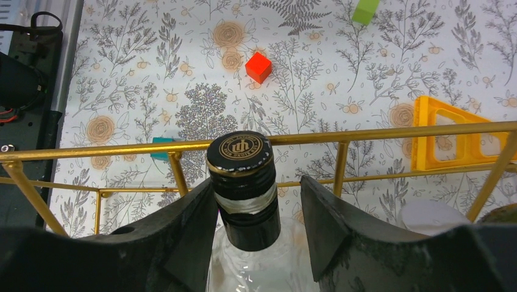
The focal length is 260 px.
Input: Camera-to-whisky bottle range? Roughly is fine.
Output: Roughly 13 cm from the viewpoint.
